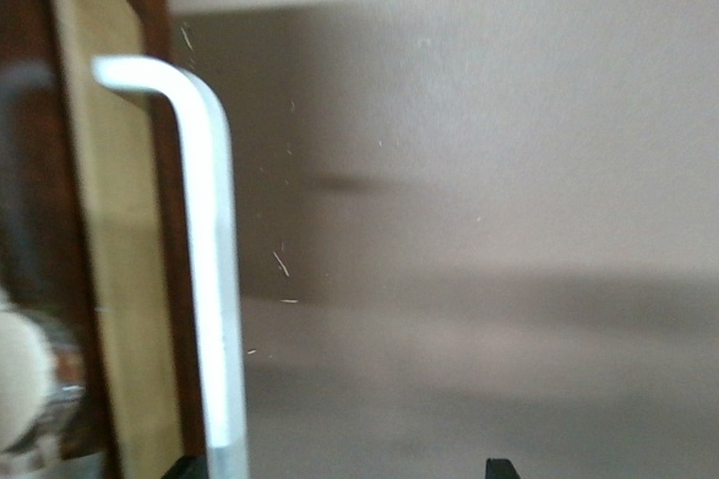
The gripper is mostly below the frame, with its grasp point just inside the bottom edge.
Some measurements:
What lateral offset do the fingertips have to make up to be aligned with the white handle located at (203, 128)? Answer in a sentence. Taken left-right from the claw, the white handle located at (203, 128) is located 3.9 cm to the left.
